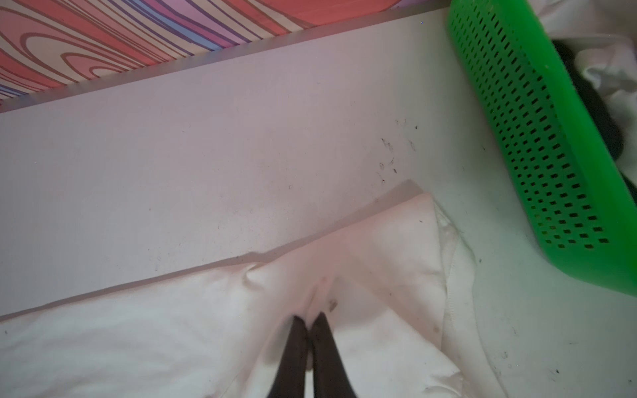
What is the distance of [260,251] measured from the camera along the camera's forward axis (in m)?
0.232

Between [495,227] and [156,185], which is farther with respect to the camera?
[156,185]

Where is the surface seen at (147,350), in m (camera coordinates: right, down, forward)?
(-0.153, 0.138, 0.217)

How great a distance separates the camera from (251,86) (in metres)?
0.280

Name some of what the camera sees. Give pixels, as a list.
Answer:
- bright green plastic mesh basket (537, 137)

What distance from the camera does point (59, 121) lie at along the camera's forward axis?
29.2 cm

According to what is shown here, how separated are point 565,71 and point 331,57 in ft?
0.696

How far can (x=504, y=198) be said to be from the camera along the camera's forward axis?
0.733ft

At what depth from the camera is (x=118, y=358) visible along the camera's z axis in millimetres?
218

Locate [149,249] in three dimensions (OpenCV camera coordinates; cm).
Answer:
(-16.9, 5.2, 24.2)

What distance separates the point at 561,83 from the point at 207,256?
0.308m

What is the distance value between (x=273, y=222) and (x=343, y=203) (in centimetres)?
7.6

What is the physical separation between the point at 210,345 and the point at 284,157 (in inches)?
7.52

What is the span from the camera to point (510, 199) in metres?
0.223

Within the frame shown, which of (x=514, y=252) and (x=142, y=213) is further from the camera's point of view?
(x=142, y=213)

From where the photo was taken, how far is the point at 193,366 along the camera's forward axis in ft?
0.688

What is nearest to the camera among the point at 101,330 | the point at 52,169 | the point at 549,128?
the point at 549,128

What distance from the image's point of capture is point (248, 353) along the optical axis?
0.208 metres
